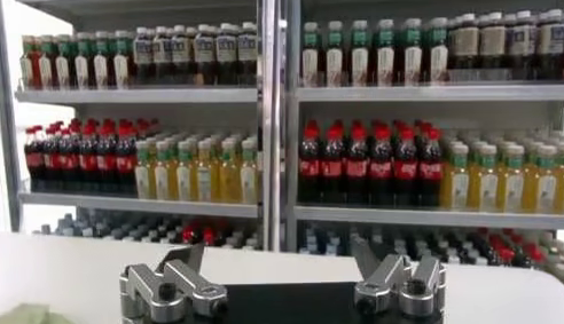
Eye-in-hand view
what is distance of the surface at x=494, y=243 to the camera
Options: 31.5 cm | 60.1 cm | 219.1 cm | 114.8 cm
114.8 cm
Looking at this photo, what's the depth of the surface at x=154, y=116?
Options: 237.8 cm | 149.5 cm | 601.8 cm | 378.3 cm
149.5 cm
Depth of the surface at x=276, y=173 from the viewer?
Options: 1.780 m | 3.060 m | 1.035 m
1.035 m
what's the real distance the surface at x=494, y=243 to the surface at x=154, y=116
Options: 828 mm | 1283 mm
1283 mm
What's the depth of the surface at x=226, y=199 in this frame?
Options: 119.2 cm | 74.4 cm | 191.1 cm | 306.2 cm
119.2 cm
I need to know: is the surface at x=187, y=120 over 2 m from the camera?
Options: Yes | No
No
